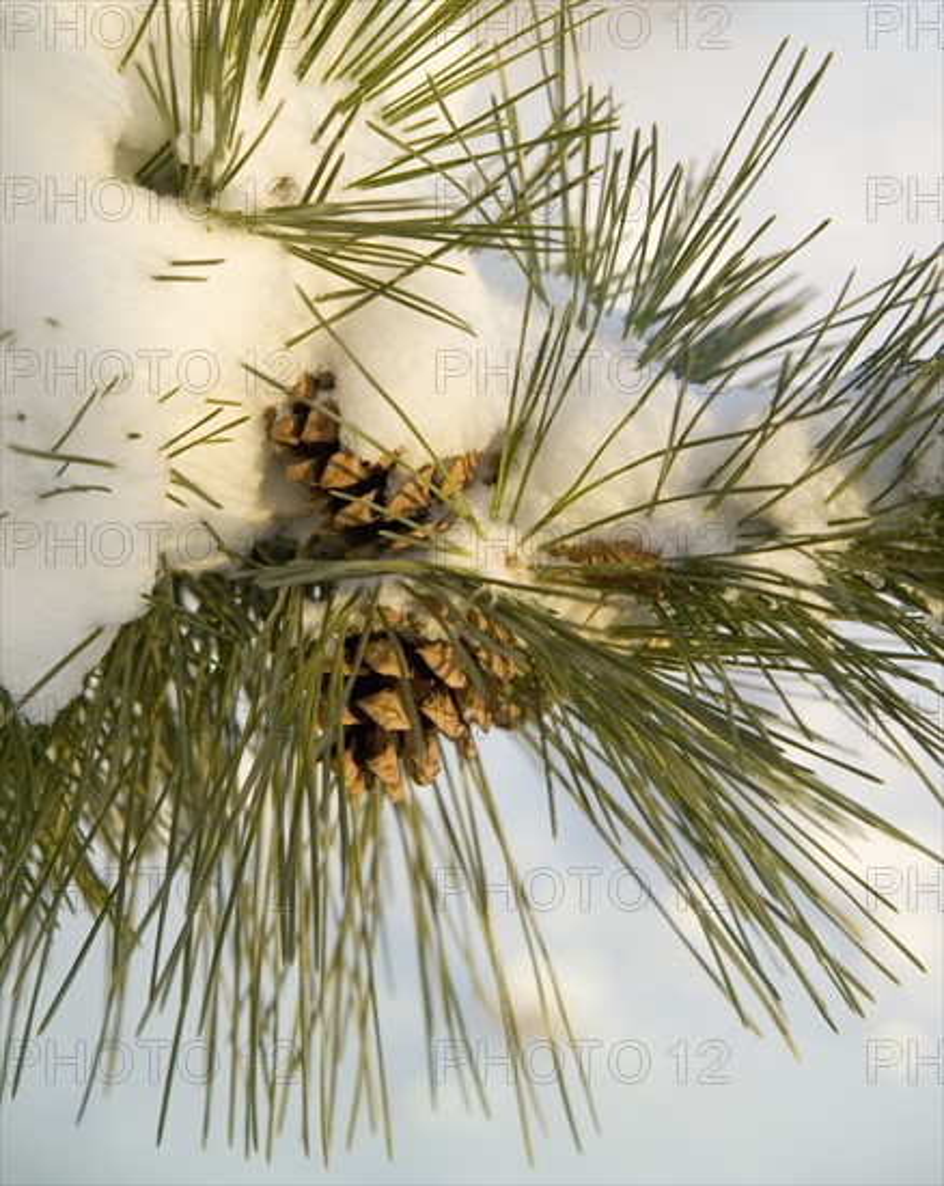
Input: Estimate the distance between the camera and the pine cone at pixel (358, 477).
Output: Maybe 0.570 meters.
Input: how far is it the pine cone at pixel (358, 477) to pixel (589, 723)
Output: ~0.085 meters
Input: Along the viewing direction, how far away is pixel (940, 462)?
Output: I'd estimate 0.539 meters.
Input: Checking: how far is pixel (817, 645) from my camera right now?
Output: 0.544 meters.
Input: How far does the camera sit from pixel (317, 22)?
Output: Looks like 0.569 meters.
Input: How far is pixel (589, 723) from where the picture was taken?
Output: Close to 0.569 meters.
